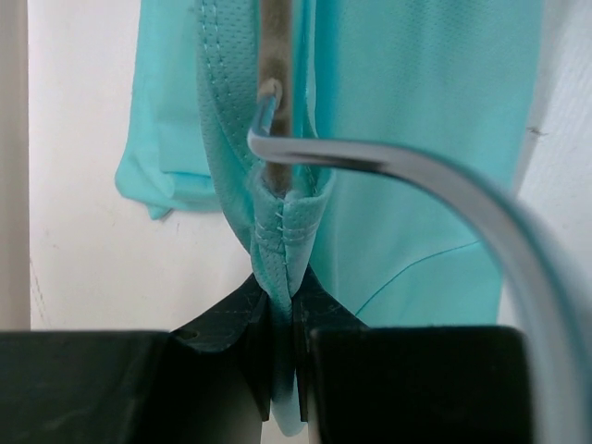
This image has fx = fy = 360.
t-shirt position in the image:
(416, 139)
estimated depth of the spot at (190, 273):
336 mm.
